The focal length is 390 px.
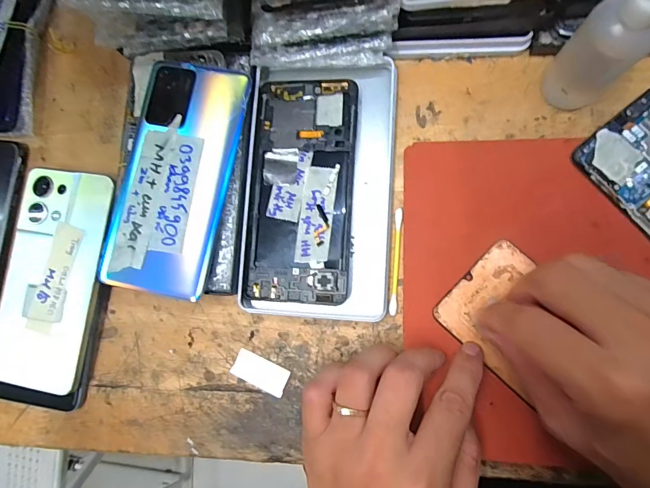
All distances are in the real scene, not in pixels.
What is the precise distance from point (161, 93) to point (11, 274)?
0.172 meters

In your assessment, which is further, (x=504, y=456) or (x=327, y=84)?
(x=327, y=84)

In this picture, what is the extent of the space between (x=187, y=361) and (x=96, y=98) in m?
0.217

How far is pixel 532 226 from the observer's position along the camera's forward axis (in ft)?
0.823

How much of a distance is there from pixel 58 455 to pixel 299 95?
26.05 inches

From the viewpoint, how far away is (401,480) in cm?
19.1

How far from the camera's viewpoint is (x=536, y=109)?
262 millimetres

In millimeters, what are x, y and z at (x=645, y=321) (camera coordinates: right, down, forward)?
(140, 34, 169)

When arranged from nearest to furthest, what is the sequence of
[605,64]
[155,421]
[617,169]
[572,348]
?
[572,348] < [605,64] < [617,169] < [155,421]

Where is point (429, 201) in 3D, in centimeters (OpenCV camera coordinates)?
(6.9, -2.8, 25.8)

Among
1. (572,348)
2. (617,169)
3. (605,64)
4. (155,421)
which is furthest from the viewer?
(155,421)

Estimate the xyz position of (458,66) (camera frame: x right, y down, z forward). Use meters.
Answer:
(0.094, -0.125, 0.273)

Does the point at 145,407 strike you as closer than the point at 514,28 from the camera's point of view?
No

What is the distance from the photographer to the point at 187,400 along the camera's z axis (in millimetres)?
276

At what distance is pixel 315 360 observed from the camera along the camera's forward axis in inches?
10.48

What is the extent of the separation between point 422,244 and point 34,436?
0.320 m

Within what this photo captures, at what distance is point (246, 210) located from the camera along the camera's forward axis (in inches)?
10.68

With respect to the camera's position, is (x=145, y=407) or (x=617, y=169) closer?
(x=617, y=169)

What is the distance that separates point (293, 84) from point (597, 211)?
0.221m

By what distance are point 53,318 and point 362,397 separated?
8.85 inches

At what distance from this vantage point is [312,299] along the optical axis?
26.1 cm

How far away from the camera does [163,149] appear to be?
0.263 meters

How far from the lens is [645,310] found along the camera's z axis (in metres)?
0.174
